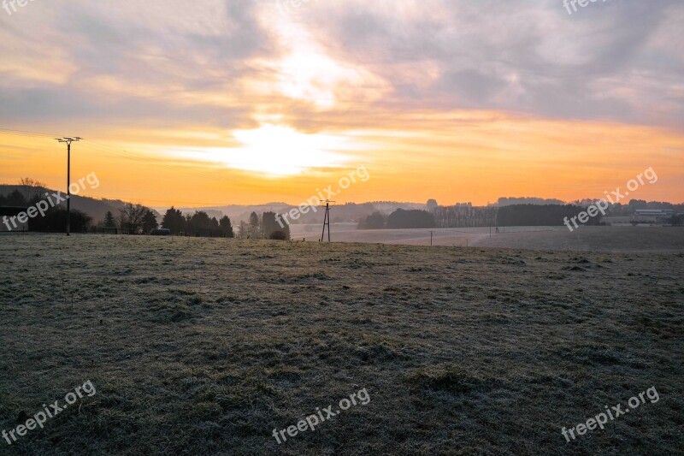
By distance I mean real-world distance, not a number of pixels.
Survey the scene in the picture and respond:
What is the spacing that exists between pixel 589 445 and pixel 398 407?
9.20ft

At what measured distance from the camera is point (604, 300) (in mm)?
14602

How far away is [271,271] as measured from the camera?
20.2 meters

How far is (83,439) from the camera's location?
5875mm

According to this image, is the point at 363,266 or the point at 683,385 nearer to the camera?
the point at 683,385

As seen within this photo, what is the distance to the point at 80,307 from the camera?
1277 centimetres

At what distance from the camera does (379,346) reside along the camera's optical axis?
29.9 feet

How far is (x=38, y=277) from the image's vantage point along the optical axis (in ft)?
56.1

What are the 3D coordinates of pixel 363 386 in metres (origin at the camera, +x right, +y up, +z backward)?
(0.41, -3.00, -7.41)

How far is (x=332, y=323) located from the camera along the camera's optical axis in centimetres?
1122

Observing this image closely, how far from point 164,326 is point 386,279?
34.9 feet

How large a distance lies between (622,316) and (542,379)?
6.77 meters

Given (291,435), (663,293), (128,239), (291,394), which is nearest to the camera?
(291,435)

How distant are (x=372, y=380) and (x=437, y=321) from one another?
464 cm

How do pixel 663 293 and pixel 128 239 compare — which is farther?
pixel 128 239

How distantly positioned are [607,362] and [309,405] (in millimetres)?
6742

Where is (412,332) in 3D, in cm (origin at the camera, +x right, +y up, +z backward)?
(191, -283, -1059)

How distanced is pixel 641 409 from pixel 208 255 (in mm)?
24557

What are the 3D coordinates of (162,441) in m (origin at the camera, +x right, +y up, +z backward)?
(-2.65, -3.13, -5.75)

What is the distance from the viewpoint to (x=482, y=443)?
5.65 metres

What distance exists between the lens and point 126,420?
623 centimetres

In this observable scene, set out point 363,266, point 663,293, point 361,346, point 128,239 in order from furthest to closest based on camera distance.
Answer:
1. point 128,239
2. point 363,266
3. point 663,293
4. point 361,346
